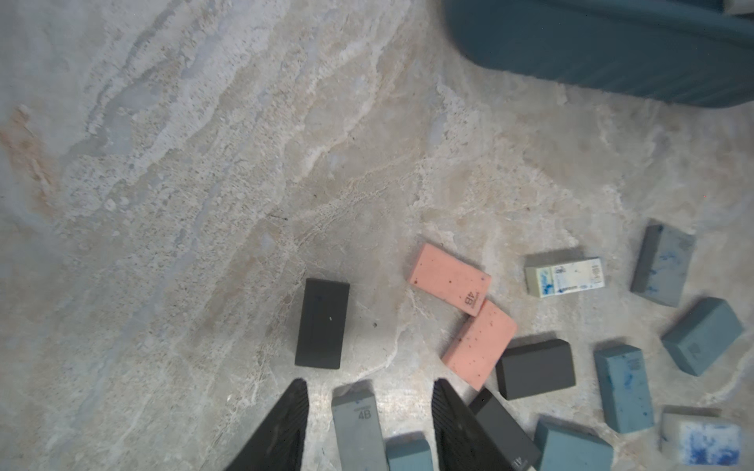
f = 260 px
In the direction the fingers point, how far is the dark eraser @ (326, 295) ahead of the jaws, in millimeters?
Around 54 mm.
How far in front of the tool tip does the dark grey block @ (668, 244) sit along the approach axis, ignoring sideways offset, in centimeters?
Around 8.4 cm.
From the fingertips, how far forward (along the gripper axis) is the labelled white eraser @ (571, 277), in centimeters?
Around 6.8 cm.
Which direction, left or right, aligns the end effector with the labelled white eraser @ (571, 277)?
Right.
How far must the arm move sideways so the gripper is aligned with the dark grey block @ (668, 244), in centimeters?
Right 18.7 cm.
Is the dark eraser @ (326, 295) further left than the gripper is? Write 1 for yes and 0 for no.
1
